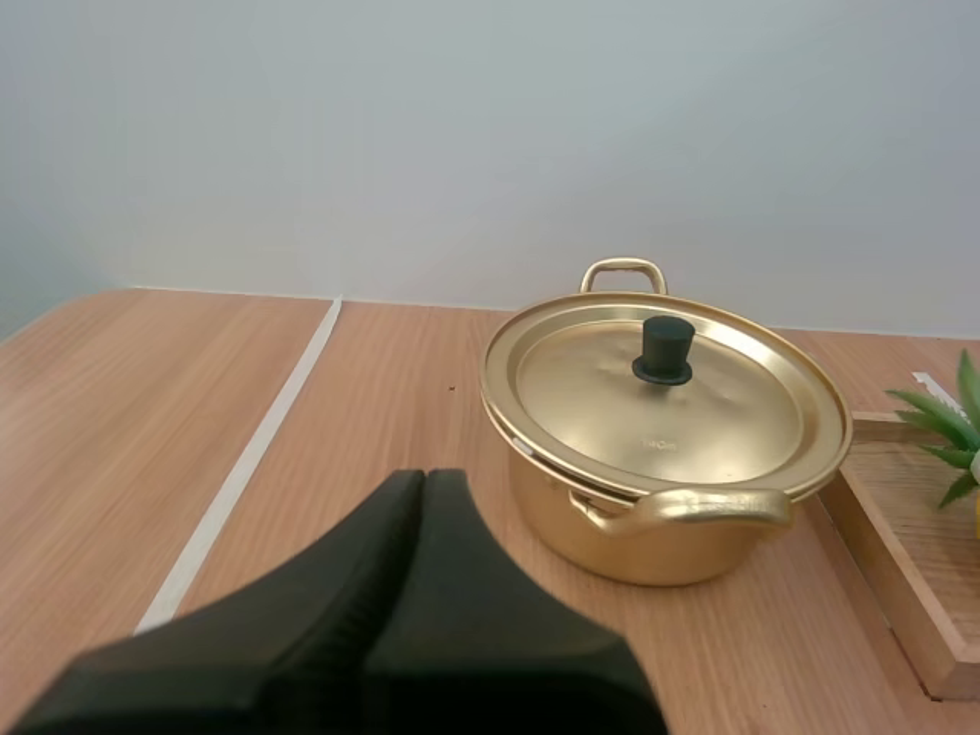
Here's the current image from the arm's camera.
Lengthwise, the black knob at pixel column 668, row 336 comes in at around 3.2 cm.
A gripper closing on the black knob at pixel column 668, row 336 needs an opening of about 2.0 cm.
